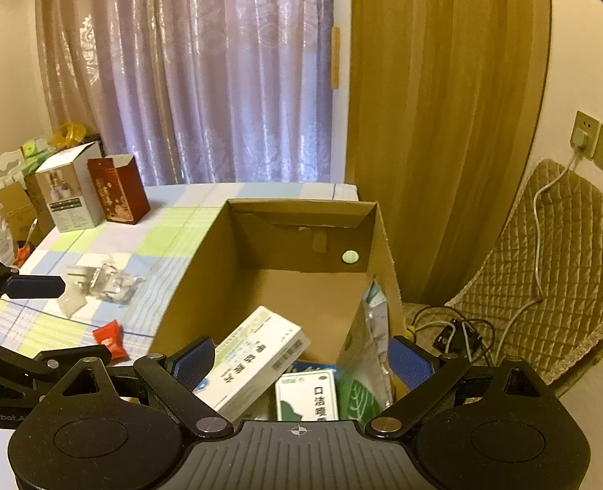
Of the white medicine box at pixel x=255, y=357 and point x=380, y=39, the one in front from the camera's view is the white medicine box at pixel x=255, y=357.
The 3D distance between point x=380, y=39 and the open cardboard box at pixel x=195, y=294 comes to 57.7 centimetres.
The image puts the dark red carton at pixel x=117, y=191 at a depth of 53.5 centimetres.
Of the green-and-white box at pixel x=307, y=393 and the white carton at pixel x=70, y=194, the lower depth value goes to the green-and-white box.
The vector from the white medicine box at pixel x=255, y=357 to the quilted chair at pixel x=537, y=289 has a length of 58.7 centimetres.
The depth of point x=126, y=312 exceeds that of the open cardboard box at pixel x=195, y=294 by 9.4 centimetres.
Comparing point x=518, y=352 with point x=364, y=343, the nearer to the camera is point x=364, y=343.
